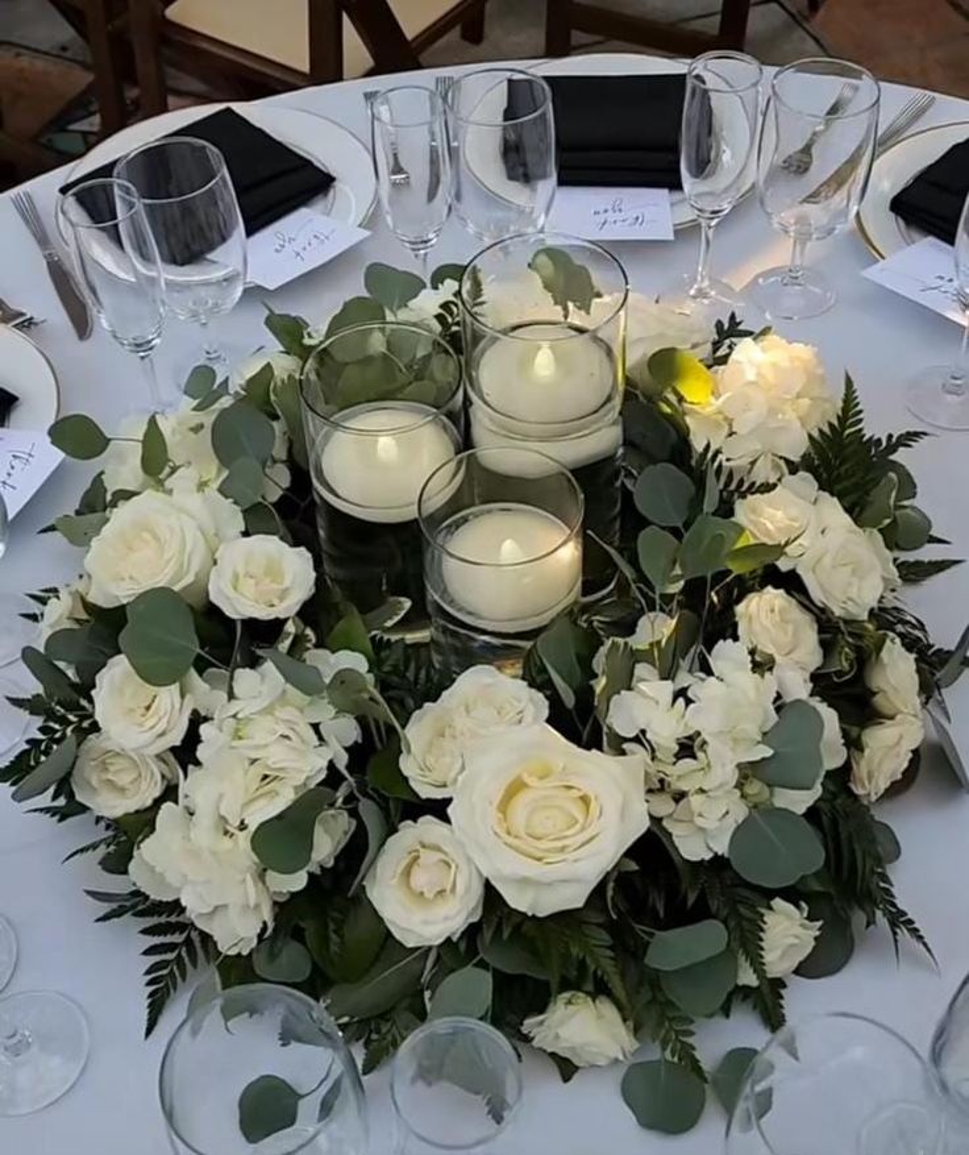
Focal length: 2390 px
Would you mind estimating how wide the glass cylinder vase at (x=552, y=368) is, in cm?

~10 centimeters.

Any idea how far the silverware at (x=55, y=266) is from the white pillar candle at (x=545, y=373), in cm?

~54 centimeters.

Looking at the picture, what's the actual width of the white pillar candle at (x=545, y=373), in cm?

~6 centimeters.

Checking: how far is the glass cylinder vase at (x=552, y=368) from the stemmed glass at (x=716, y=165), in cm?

~35 centimeters.

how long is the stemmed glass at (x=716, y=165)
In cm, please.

~20 centimeters.

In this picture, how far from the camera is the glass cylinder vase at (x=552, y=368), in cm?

~152 centimeters.

